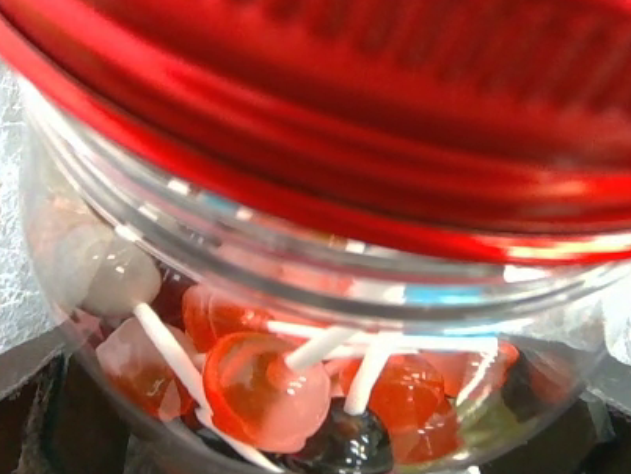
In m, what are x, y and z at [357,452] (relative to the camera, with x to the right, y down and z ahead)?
(0.004, 0.021, 0.060)

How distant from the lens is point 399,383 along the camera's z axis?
0.062 m

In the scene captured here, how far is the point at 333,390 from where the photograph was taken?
2.32 inches

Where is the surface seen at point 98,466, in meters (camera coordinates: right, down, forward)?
(-0.036, 0.038, 0.104)

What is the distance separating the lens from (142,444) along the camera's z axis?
14.2 centimetres

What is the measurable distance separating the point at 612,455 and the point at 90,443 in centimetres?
7.7

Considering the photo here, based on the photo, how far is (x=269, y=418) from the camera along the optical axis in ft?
0.189

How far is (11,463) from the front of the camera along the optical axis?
75mm

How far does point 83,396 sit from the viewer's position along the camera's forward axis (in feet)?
0.322

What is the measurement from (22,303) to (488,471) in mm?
116

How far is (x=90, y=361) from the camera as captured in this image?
101mm

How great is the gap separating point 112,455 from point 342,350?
0.071 metres

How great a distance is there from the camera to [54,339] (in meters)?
0.105

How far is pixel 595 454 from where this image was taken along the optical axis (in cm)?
7.5

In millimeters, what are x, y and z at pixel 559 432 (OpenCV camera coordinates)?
(34, 27, 86)
